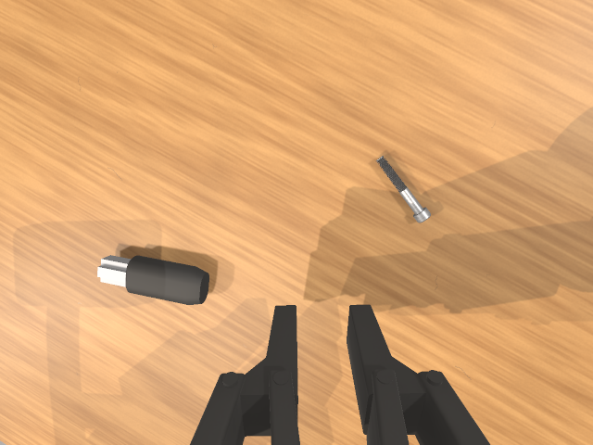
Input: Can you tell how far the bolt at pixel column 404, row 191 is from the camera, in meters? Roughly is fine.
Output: It's about 0.14 m away.
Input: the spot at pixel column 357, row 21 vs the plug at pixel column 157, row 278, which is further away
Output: The plug at pixel column 157, row 278 lies farther out.
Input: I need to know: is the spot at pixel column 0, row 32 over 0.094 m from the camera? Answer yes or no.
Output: Yes
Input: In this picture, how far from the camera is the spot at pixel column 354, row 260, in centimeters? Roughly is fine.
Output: I'd say 16 cm.
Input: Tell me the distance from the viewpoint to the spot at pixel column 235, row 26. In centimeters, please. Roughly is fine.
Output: The depth is 15 cm.
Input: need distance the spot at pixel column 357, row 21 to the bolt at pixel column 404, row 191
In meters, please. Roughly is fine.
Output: I get 0.07 m.
